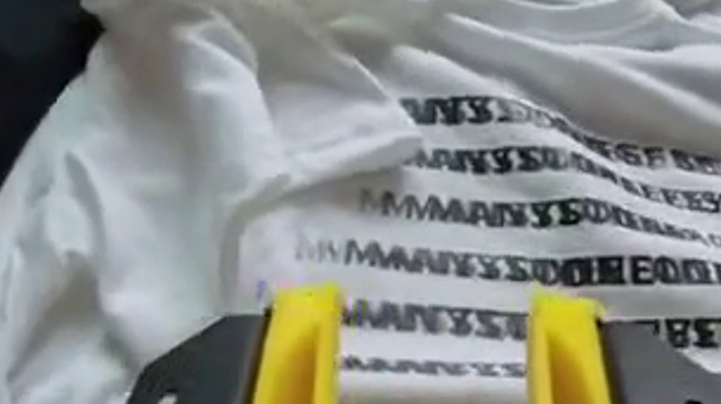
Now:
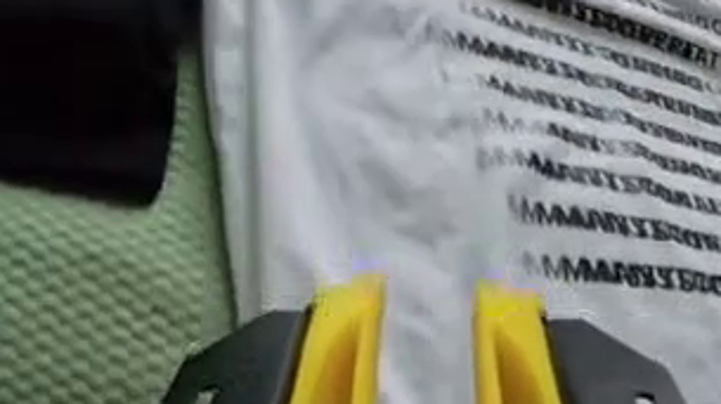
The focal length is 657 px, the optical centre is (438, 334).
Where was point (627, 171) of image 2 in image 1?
out of view
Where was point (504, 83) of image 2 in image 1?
out of view
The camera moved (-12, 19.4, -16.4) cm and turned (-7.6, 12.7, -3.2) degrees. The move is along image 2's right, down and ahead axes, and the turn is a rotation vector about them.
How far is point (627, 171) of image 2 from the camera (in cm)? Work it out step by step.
Match in image 1: out of view, so can't triangulate
Estimated depth ≈ 32.2 cm
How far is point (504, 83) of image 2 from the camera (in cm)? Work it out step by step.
Match in image 1: out of view, so can't triangulate
Estimated depth ≈ 31.3 cm
